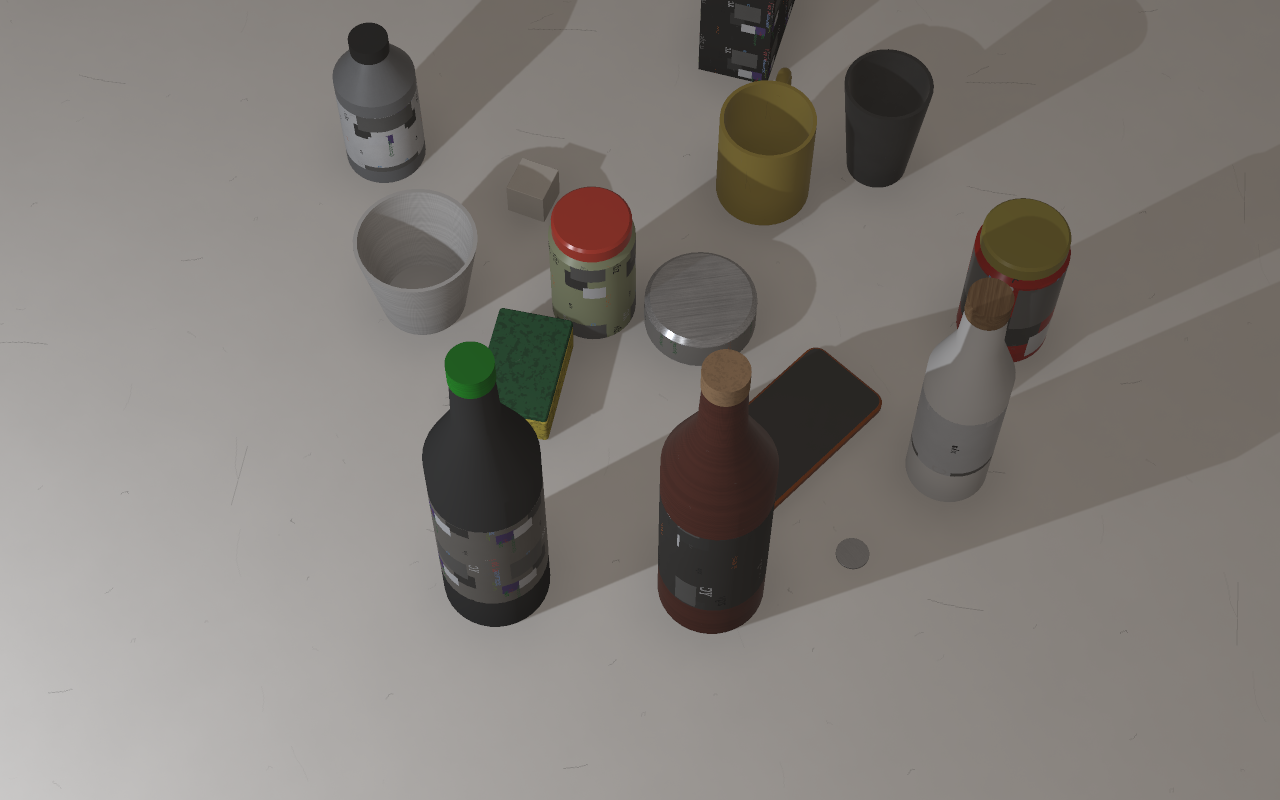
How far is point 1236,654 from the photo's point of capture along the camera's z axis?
59.93 inches

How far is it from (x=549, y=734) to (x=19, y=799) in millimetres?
360

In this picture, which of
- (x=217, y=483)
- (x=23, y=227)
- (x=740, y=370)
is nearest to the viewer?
(x=740, y=370)

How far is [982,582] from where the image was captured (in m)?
1.549

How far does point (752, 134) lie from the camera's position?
1.714m

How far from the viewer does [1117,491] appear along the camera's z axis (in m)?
1.586

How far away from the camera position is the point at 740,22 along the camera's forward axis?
67.37 inches

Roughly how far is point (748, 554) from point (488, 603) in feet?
0.629

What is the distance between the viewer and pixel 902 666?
1.517 m

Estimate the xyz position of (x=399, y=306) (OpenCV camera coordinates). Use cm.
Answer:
(-17.8, -6.9, 160.2)

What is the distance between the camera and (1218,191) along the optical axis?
1719mm

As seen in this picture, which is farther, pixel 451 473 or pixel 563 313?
pixel 563 313

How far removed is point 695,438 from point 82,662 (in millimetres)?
485

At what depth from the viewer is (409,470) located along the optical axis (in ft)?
5.225

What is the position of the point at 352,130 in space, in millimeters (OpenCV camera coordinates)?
(-221, -208, 1670)

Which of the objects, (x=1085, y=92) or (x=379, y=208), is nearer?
(x=379, y=208)

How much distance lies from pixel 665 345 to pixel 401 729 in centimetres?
35.0
